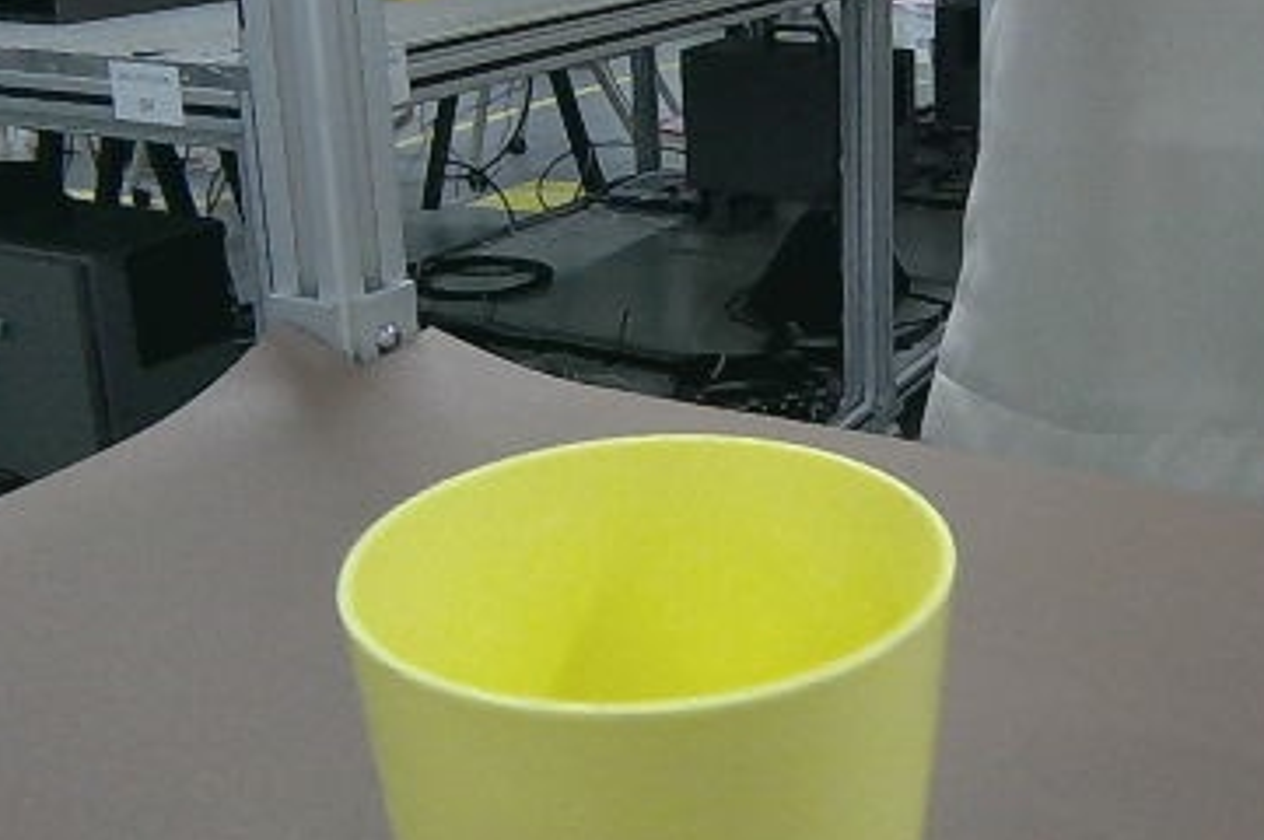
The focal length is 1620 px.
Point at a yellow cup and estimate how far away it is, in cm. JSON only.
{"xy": [649, 656], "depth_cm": 25.1}
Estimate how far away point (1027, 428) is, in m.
1.08
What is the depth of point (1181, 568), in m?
0.40
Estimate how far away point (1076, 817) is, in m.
0.31
